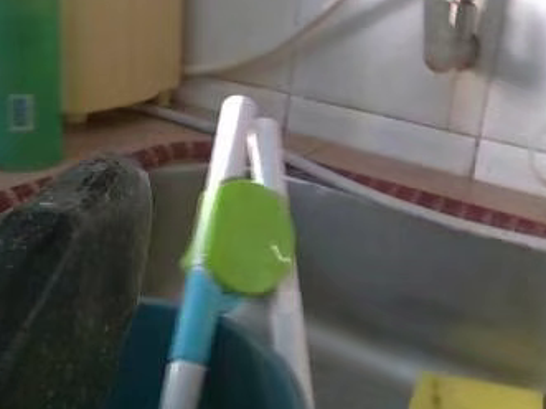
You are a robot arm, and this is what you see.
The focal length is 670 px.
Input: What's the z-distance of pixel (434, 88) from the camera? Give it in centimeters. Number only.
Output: 55.9
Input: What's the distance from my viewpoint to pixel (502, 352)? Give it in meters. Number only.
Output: 0.497
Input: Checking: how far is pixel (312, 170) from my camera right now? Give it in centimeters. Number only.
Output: 54.6
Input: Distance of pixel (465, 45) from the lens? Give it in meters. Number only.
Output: 0.499
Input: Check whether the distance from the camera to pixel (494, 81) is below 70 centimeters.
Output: Yes.
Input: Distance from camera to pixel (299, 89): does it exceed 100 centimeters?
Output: No.
